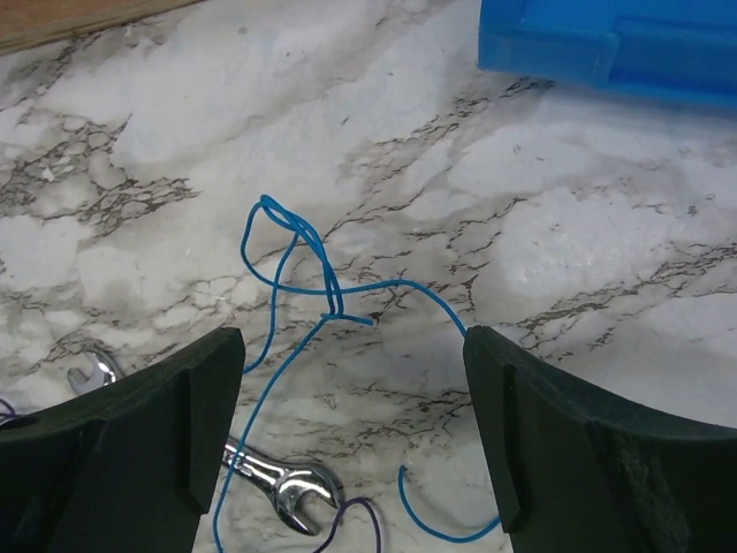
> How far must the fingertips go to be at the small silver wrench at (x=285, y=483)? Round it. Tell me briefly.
It's 4 in.
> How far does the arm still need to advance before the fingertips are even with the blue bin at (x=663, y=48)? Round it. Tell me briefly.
Still 2 in.
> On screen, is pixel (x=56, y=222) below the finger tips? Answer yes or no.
No.
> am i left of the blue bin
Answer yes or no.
yes
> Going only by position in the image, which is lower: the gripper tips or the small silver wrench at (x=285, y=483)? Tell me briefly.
The small silver wrench at (x=285, y=483) is lower in the image.
